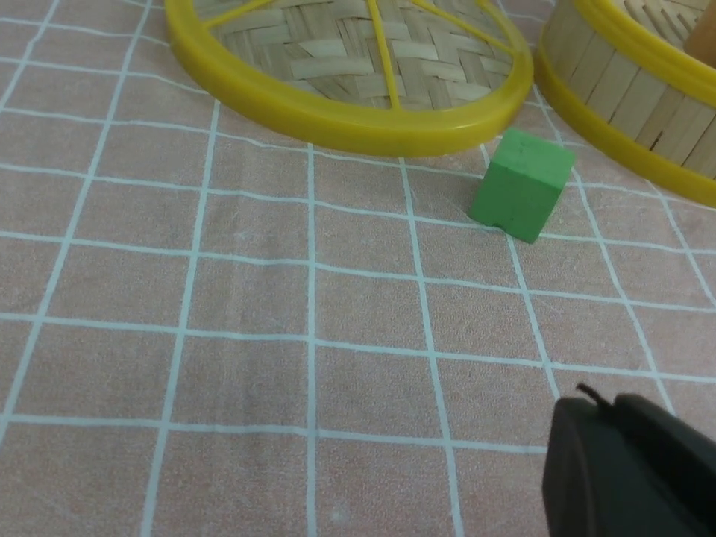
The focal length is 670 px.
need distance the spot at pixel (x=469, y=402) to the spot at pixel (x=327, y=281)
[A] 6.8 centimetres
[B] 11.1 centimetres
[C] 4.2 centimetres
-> [A] 6.8 centimetres
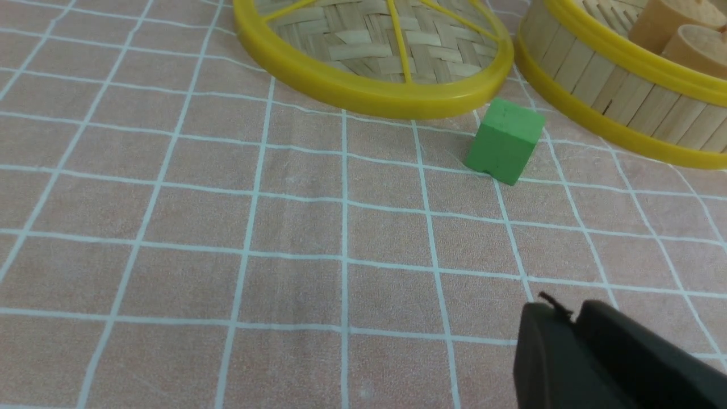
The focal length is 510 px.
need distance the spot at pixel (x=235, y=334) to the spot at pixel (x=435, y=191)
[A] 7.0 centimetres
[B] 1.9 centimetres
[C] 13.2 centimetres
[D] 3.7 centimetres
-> [C] 13.2 centimetres
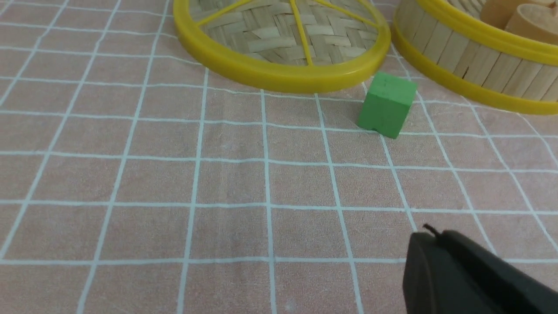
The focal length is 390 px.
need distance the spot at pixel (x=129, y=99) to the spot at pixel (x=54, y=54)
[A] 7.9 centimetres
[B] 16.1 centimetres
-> [A] 7.9 centimetres
